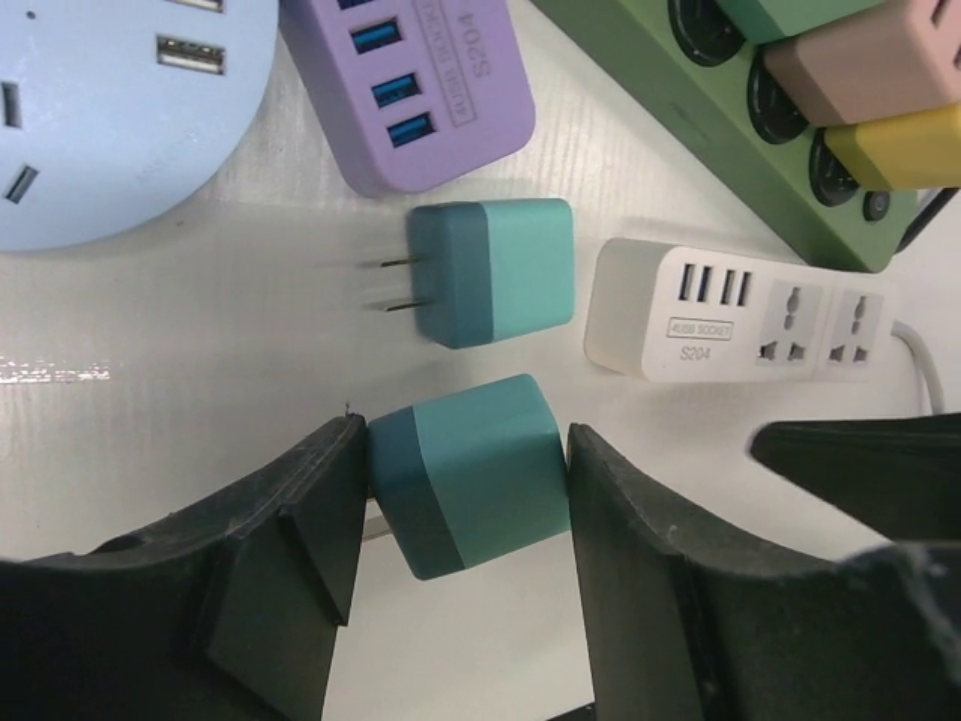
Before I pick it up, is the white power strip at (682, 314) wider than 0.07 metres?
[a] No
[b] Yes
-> [a] No
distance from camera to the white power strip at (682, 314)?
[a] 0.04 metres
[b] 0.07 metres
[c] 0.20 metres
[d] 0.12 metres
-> [c] 0.20 metres
